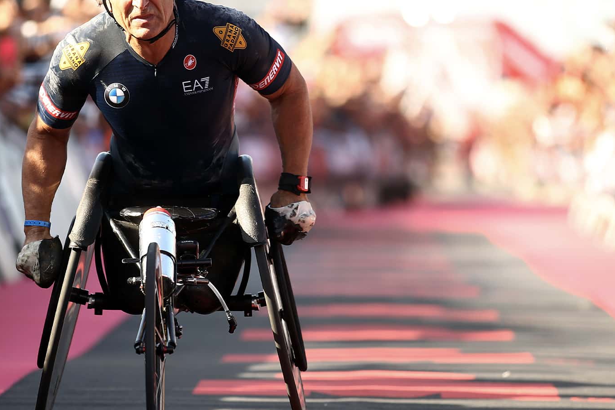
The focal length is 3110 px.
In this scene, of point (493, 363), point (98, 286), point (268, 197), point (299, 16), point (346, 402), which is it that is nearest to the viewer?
point (346, 402)

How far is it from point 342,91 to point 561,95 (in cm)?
608

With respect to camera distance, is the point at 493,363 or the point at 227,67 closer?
the point at 227,67

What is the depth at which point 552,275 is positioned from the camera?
31587 millimetres

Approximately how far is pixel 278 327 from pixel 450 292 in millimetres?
15550

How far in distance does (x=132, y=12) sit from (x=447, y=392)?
3.79 metres

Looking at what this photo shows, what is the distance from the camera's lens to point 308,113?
41.7 ft

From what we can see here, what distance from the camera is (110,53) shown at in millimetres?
11772

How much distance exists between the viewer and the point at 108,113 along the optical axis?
39.2 ft

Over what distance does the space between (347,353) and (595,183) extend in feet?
108

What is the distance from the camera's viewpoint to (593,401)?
46.9ft

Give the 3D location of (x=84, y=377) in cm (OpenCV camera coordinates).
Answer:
(-112, 87, 1569)

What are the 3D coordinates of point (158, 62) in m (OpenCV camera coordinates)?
(-0.56, -0.54, 11.79)

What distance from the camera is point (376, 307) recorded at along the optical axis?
953 inches

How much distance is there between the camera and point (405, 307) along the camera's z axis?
79.9ft

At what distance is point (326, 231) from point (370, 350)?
31.0 metres

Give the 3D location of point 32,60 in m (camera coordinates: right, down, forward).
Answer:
(-2.63, -1.38, 29.74)

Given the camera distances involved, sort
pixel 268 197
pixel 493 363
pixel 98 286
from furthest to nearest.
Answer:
pixel 268 197
pixel 98 286
pixel 493 363

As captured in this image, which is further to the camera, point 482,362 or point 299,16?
point 299,16

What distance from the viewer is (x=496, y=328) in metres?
21.0

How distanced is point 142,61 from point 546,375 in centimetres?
489

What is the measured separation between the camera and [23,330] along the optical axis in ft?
66.0

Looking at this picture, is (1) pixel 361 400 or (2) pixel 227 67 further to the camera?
(1) pixel 361 400
